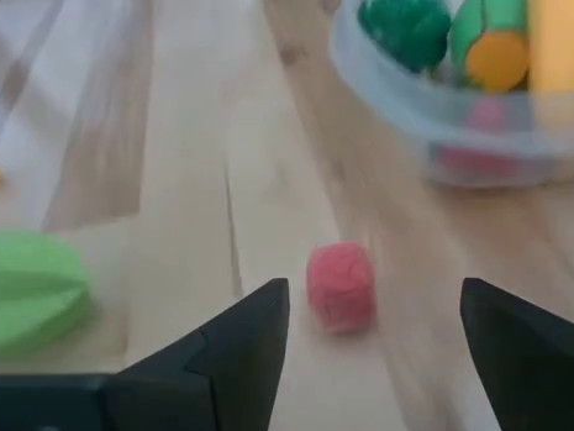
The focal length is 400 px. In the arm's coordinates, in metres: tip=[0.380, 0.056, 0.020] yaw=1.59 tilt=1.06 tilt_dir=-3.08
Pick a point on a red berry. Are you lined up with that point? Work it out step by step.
Red berry: at (341, 287)
Spot straight below the gripper: (378, 348)
Error right in the picture ~ -0.011 m
Error up in the picture ~ 0.010 m
Picture right, in the arm's axes = (cos(yaw), sin(yaw)) = (cos(1.59), sin(1.59)) = (-0.019, 1.000)
Picture up, in the arm's axes = (-sin(yaw), cos(yaw)) = (-1.000, -0.019)
Move = error right * picture right + error up * picture up = -0.011 * (-0.019, 1.000) + 0.010 * (-1.000, -0.019) = (-0.010, -0.011) m
Goal = tip + move = (0.380, 0.056) + (-0.010, -0.011) = (0.370, 0.045) m
Length of the move = sqrt((-0.010)**2 + (-0.011)**2) = 0.015 m
Lined up (within 0.02 m)? 0.015 < 0.02, so yes
